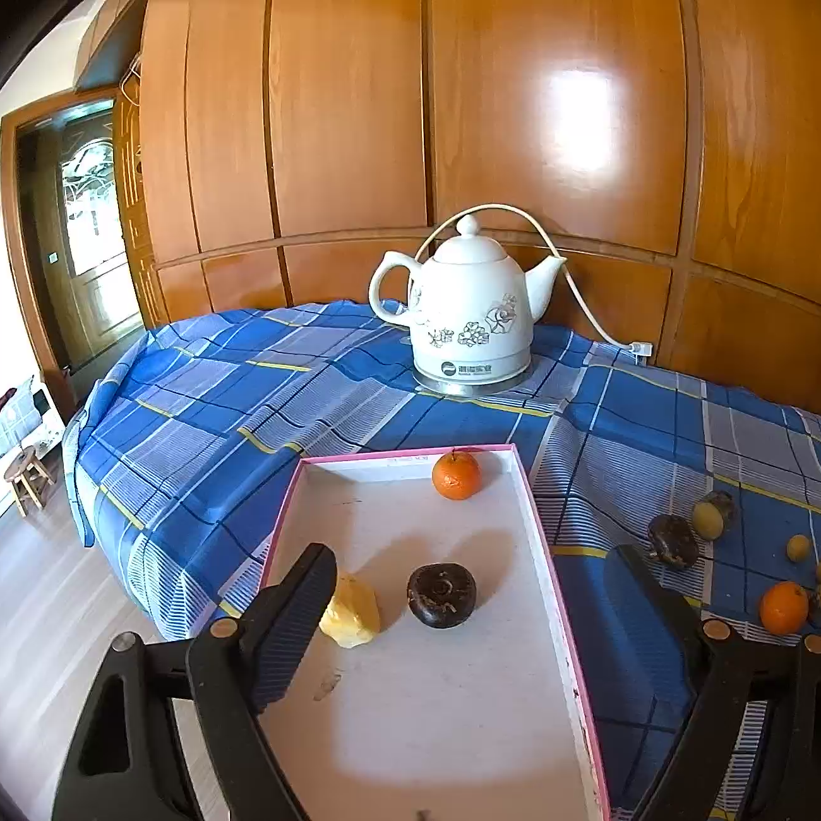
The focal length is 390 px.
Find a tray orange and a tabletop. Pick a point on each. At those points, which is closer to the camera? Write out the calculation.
Tray orange: pixel (456, 475), depth ≈ 30.1 cm
Tabletop: pixel (630, 443), depth ≈ 37.5 cm
Compare the depths: 30.1 < 37.5
Closer: tray orange
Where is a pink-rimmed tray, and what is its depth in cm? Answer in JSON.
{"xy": [546, 571], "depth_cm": 23.6}
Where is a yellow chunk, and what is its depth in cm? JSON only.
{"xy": [352, 611], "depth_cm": 20.8}
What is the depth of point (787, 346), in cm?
42.0
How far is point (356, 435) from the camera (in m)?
0.40
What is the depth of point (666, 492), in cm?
32.3
